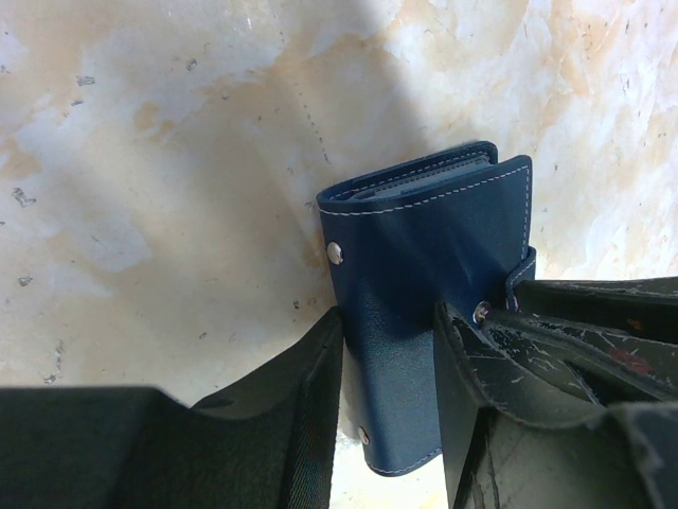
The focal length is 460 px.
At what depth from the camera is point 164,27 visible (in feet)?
0.352

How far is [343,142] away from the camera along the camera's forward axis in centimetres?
13.6

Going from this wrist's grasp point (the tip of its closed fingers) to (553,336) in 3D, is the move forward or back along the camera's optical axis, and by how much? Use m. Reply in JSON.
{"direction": "back", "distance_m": 0.022}

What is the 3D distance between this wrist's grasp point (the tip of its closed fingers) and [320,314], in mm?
23

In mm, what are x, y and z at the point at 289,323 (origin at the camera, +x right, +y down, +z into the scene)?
(-15, 22, 147)

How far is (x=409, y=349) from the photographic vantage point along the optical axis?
0.485 ft

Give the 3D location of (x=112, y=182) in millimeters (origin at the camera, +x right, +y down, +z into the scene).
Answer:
(-52, -17, 113)

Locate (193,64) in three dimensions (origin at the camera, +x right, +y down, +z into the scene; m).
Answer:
(-0.034, -0.045, 0.112)

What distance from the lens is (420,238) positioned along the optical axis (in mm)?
134

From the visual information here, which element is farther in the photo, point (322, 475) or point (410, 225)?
point (410, 225)

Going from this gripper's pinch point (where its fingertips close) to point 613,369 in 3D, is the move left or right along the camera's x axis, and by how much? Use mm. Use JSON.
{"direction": "right", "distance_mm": 50}

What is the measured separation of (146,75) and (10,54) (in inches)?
0.95

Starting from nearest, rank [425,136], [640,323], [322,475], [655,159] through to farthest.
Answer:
[322,475] → [640,323] → [425,136] → [655,159]

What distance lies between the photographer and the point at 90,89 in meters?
0.105

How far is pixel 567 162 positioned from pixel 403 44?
0.096m

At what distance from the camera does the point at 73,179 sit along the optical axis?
109 mm

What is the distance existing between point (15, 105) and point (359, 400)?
0.121 m

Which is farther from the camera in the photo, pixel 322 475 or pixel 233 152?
pixel 233 152

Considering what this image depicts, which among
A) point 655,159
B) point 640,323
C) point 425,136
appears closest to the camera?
point 640,323

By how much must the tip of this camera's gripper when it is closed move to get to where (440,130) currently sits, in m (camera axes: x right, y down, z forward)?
(0.017, -0.061, 0.002)

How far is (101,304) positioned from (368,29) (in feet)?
0.333

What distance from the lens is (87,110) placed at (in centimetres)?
10.6

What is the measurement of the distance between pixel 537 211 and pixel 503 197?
0.162ft

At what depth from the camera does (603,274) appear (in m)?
0.226

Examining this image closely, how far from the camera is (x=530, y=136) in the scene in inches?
6.71

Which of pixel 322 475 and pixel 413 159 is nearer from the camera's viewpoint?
pixel 322 475

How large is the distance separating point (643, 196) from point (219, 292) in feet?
0.706
